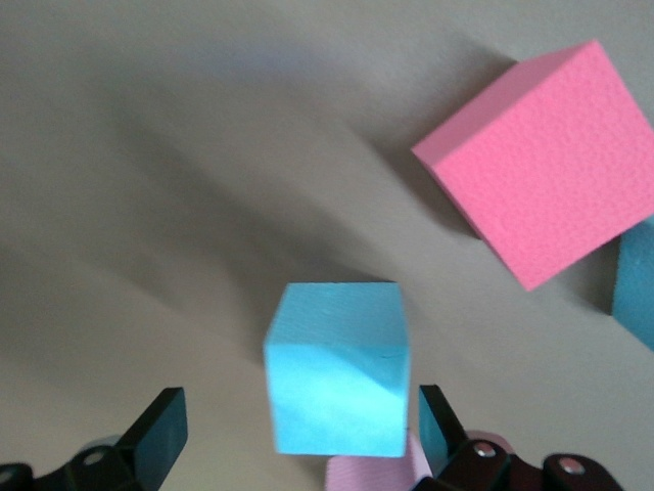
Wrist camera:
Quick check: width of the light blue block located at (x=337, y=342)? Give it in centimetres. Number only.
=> 5.9
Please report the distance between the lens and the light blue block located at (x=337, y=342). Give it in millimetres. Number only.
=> 162
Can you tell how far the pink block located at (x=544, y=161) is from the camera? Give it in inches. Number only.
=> 5.0
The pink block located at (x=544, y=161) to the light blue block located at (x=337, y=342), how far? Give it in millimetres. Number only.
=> 100
